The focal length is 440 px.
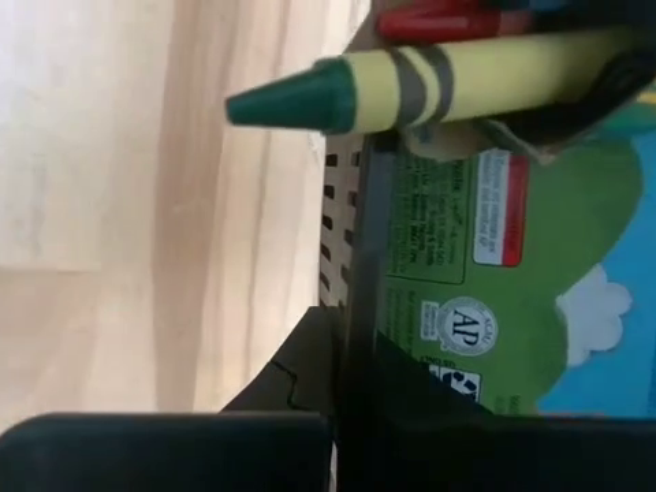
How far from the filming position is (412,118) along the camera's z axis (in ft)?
0.221

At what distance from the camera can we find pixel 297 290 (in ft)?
0.755

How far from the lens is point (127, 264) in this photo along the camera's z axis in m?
0.180

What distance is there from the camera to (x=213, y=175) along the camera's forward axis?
197 mm

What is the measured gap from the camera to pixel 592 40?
7.2cm

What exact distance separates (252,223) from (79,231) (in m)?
0.075

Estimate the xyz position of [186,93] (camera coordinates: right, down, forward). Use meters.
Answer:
(-0.061, -0.065, 0.185)

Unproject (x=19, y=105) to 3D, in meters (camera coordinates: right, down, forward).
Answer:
(-0.112, -0.051, 0.151)

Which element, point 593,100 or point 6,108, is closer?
point 593,100

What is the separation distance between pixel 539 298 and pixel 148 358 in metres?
0.160

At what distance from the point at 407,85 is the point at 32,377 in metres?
0.179

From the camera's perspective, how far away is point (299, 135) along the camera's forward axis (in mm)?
219

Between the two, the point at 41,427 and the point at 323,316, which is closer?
the point at 41,427

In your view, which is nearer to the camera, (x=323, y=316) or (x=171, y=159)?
(x=323, y=316)

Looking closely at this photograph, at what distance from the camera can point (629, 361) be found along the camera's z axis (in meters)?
0.096

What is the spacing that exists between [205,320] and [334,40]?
152 mm

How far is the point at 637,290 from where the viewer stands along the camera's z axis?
0.312 feet

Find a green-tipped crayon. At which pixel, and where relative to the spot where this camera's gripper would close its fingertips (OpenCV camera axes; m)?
[409, 84], offset (0.009, -0.042, -0.045)
